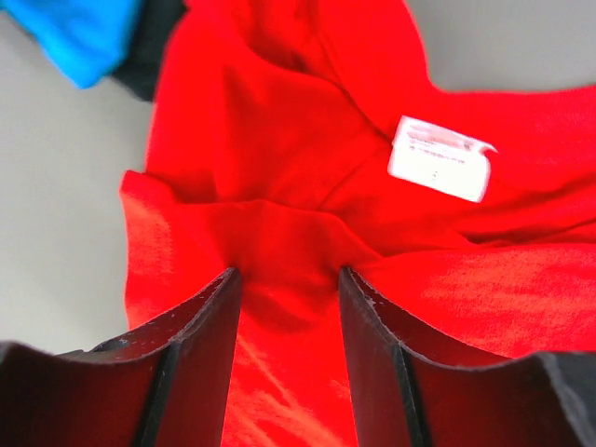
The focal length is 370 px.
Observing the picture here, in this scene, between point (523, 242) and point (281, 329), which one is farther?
point (281, 329)

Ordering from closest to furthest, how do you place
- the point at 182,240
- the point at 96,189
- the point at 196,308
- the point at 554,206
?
the point at 196,308 → the point at 554,206 → the point at 182,240 → the point at 96,189

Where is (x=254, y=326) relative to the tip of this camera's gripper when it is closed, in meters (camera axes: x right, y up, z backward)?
(-0.014, -0.021, -0.003)

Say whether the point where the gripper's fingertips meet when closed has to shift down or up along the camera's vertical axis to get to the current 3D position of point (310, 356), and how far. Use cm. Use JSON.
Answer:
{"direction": "down", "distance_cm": 3.4}

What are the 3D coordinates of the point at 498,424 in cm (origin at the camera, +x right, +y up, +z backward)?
(2.4, -2.3, -4.2)

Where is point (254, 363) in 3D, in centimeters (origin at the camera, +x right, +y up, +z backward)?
(-1.9, -6.1, -16.2)

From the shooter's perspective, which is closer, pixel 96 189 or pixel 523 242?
pixel 523 242

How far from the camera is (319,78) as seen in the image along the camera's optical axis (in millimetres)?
127

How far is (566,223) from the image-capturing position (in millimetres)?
123

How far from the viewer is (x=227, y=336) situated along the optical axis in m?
0.120

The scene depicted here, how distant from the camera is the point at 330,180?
0.446 feet

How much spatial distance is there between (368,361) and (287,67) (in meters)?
0.100

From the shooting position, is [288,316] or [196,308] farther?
[288,316]

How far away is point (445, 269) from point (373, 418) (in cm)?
6.4

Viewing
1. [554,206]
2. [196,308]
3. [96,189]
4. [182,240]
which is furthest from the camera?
[96,189]

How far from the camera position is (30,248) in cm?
19.4

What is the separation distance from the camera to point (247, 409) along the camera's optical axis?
17.3cm

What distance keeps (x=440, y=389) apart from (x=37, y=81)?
199mm

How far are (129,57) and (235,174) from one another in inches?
2.21

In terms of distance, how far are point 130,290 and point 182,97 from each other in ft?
0.291

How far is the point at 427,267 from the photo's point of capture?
133 millimetres

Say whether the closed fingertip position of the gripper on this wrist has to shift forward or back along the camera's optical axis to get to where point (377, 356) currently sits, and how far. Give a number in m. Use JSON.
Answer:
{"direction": "back", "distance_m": 0.064}

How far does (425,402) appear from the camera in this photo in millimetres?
56

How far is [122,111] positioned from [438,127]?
0.129 metres

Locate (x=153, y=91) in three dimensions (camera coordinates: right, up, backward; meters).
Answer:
(-0.056, 0.052, -0.140)

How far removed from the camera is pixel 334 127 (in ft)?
0.434

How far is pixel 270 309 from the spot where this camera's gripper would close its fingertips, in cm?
1.6
